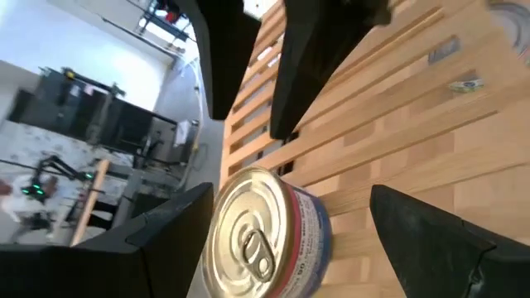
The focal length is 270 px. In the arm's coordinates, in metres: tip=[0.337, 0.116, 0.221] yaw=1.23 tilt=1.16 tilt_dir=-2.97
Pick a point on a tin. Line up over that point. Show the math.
Tin: pixel (265, 232)
Where the gripper would land: (368, 226)
Error right in the picture ~ -0.036 m
Error up in the picture ~ -0.003 m
Picture right, in the arm's axes = (cos(yaw), sin(yaw)) = (cos(1.23), sin(1.23)) = (0.334, 0.942)
Picture up, in the arm's axes = (-sin(yaw), cos(yaw)) = (-0.942, 0.334)
Move = error right * picture right + error up * picture up = -0.036 * (0.334, 0.942) + (-0.003) * (-0.942, 0.334) = (-0.009, -0.035) m
Target = tip + move = (0.337, 0.116) + (-0.009, -0.035) = (0.328, 0.081) m
Length of the move = sqrt((-0.009)**2 + (-0.035)**2) = 0.036 m
Lined up already (within 0.02 m)? 0.036 >= 0.02, so no
